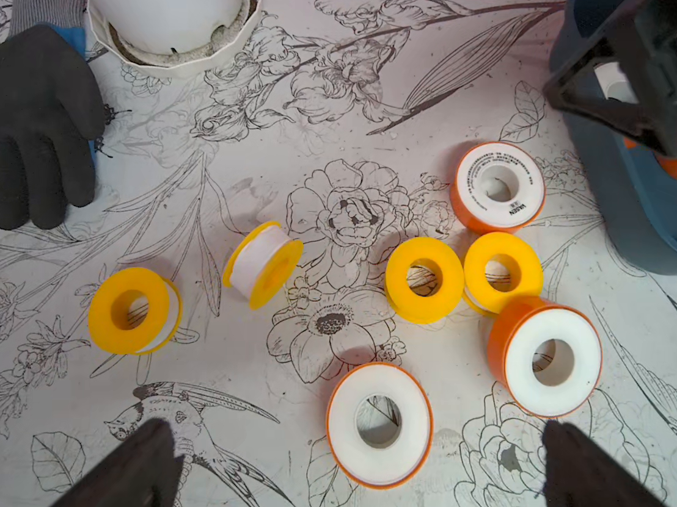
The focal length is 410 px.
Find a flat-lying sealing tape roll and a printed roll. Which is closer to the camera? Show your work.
Flat-lying sealing tape roll: pixel (135, 284), depth ≈ 30.5 cm
Printed roll: pixel (498, 190), depth ≈ 34.7 cm
Depths: 30.5 < 34.7
Closer to the camera: flat-lying sealing tape roll
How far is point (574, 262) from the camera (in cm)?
33.3
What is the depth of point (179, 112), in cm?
37.9
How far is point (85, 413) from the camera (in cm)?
29.9
